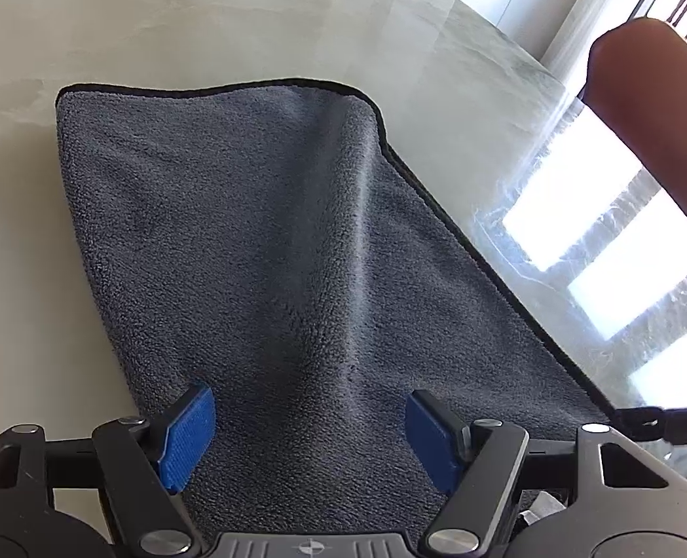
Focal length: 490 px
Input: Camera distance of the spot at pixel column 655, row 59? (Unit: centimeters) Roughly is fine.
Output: ~66cm
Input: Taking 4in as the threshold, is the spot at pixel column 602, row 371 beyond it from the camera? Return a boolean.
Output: true
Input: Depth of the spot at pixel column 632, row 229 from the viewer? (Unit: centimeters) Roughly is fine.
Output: ~34cm
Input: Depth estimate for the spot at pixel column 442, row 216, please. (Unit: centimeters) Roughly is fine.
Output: ~26cm
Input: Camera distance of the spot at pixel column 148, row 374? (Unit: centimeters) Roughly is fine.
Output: ~15cm
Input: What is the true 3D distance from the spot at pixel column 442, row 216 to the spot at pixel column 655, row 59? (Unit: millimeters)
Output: ~728mm
